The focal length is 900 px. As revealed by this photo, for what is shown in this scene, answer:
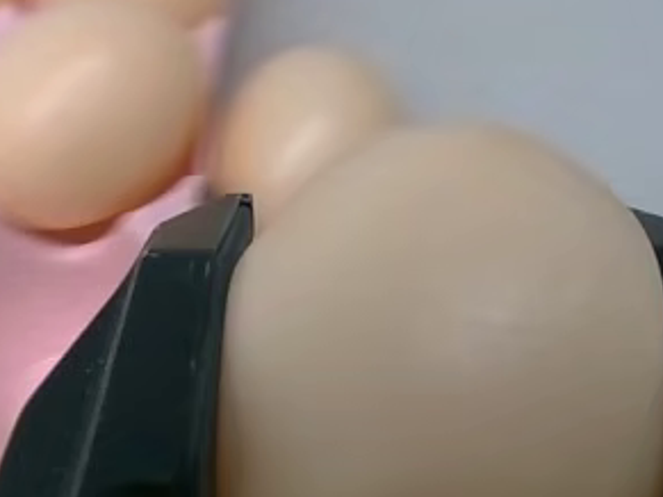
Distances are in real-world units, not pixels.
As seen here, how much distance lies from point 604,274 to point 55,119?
108 mm

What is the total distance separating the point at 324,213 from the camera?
75 millimetres

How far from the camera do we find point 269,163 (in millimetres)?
170

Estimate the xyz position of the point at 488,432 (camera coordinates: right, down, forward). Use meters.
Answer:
(0.011, 0.013, 0.066)

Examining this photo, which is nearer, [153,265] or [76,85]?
[153,265]

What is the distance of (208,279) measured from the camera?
7.5 centimetres

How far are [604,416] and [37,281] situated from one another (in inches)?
4.77

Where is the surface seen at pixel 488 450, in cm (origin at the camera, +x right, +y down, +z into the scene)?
(1.1, 1.4, 6.6)

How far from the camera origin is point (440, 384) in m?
0.066

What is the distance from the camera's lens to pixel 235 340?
0.071 m

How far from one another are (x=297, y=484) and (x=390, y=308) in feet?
0.048

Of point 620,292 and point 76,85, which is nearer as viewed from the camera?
point 620,292

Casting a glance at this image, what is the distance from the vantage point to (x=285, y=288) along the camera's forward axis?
0.236ft

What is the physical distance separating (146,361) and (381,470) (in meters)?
0.019

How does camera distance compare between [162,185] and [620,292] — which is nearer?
[620,292]

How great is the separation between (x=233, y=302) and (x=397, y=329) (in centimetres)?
1.5

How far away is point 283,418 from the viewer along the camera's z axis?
6.8cm

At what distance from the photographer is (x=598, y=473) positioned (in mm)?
67

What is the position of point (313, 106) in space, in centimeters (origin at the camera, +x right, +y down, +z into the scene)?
(-0.4, -2.8, 17.3)

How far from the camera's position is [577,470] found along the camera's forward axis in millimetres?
67
